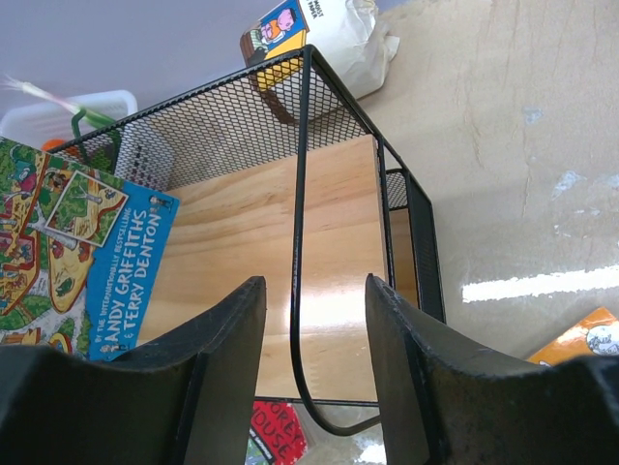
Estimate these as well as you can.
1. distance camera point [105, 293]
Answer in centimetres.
Approximately 26.2 centimetres
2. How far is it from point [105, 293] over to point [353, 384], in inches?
Approximately 7.1 inches
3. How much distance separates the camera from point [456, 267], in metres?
Approximately 0.350 metres
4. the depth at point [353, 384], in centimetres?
Approximately 20.3 centimetres
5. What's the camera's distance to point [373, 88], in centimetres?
Approximately 40.4 centimetres
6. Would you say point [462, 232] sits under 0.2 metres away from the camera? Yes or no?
No
